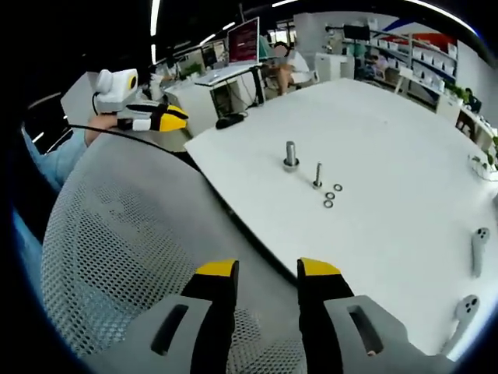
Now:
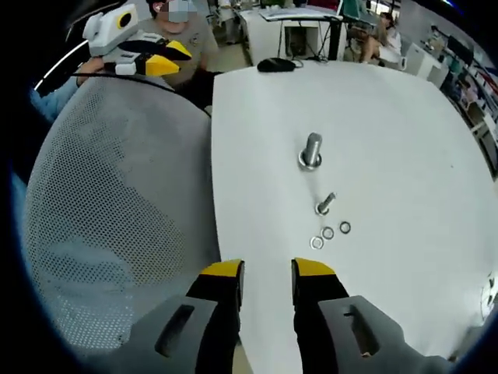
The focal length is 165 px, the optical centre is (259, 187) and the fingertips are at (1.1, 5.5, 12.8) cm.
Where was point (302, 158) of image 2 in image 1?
[285, 163]
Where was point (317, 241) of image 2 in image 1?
[327, 202]
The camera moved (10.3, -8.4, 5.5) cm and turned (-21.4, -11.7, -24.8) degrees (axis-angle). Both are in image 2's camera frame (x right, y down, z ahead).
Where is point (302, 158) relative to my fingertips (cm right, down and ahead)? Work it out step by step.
Match in image 1: (285, 163)
Lens distortion: small
Without the rotation = (285, 163) rotated by (21.4, 11.7, 24.8) degrees = (350, 116)
Disparity in x = 350 - 302 = 48 px
Pixels from centre = 350 - 259 = 91 px
Depth = (focal length * move right - pixels from centre * move ahead) / disparity = (165 * 10.3 - 91 * 5.5) / 48 = (1699.5 - 500.5) / 48 = 1199 / 48 = 25.0 cm
Right of the camera ≈ 6.7 cm
Down from the camera ≈ -4.5 cm
Offset = (right, down, depth) - fingertips = (6.7, -4.5, 25.0) - (1.1, 5.5, 12.8) = (5.6, -10.0, 12.2) cm
Would closing now pinch that exact spot? no
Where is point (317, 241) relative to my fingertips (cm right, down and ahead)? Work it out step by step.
Match in image 1: (327, 202)
Lens distortion: small
Without the rotation = (327, 202) rotated by (21.4, 11.7, 24.8) degrees = (369, 178)
Disparity in y = 178 - 241 = -63 px
Pixels from centre = 178 - 187 = -9 px
Depth = (focal length * move down - pixels from centre * move ahead) / disparity = (165 * (-8.4) - (-9) * 5.5) / (-63) = (-1386 - (-49.5)) / (-63) = -1336.5 / (-63) = 21.2 cm
Right of the camera ≈ 8.3 cm
Down from the camera ≈ 7.6 cm
Offset = (right, down, depth) - fingertips = (8.3, 7.6, 21.2) - (1.1, 5.5, 12.8) = (7.2, 2.1, 8.4) cm
Would closing now pinch that exact spot? no
